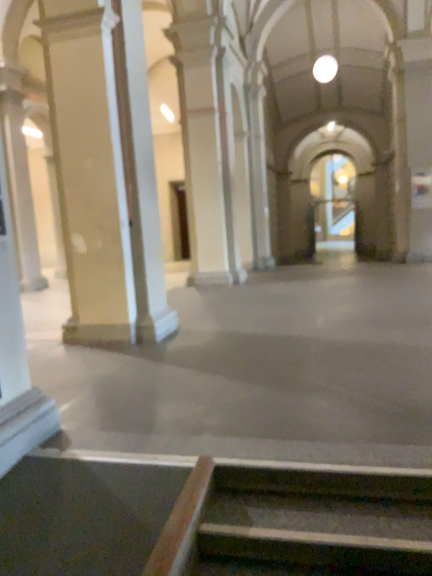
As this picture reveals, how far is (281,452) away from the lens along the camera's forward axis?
96.0 inches

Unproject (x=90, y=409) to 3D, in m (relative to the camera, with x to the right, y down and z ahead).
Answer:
(-0.82, 0.84, 3.17)

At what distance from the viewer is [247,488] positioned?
2.34 m

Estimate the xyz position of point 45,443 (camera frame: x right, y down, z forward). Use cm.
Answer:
(-95, 90, 270)

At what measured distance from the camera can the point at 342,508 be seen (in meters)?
2.17

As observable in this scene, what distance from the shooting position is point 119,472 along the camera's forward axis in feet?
7.75

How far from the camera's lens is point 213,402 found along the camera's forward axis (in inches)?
125

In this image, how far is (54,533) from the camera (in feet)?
6.50

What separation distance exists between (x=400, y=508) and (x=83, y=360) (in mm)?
3016

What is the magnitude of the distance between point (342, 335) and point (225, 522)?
280cm

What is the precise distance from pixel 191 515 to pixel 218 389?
1.43 metres

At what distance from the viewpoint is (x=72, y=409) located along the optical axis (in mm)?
3188

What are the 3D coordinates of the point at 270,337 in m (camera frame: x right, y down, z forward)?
(0.54, 0.55, 4.75)

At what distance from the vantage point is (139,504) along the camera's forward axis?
6.90ft

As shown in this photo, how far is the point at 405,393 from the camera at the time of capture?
3.07m

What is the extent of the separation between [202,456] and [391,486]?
89cm

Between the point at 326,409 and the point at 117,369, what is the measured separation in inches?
73.9
